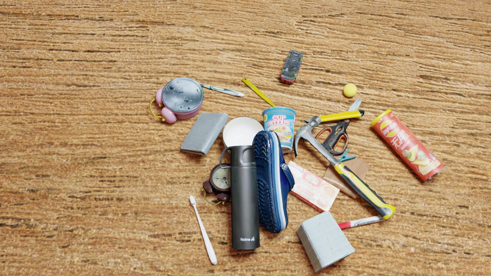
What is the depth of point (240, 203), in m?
0.818
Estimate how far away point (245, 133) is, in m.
0.926
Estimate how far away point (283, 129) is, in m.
0.919
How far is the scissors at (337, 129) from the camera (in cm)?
103.4
